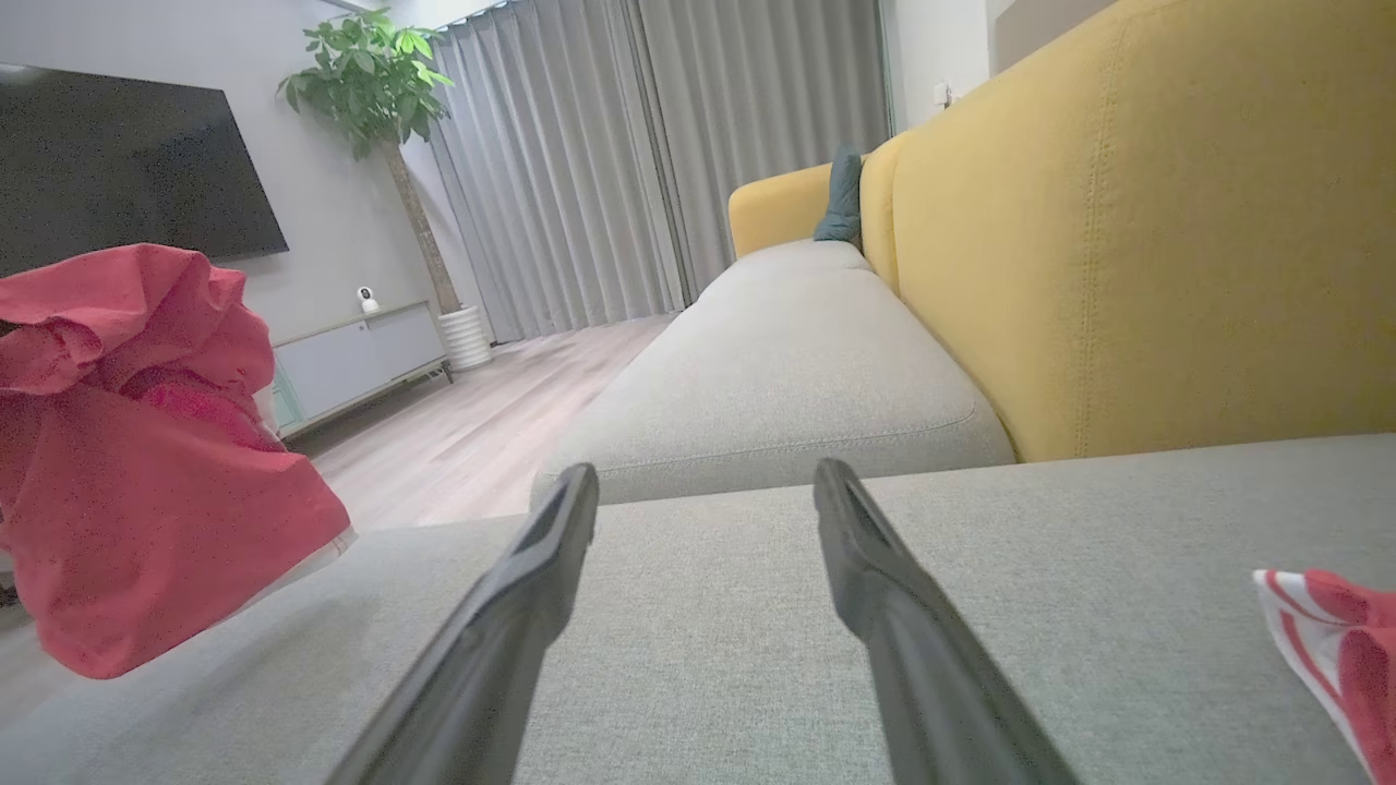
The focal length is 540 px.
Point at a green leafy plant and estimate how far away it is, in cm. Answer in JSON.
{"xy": [371, 80], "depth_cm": 282.1}
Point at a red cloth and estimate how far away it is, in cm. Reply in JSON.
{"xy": [161, 503], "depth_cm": 29.0}
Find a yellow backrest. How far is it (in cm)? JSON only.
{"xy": [1146, 192], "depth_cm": 37.7}
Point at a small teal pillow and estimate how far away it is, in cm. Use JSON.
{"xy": [841, 225], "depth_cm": 219.3}
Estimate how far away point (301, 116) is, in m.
2.747
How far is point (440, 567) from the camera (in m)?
0.405
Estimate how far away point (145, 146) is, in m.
1.983
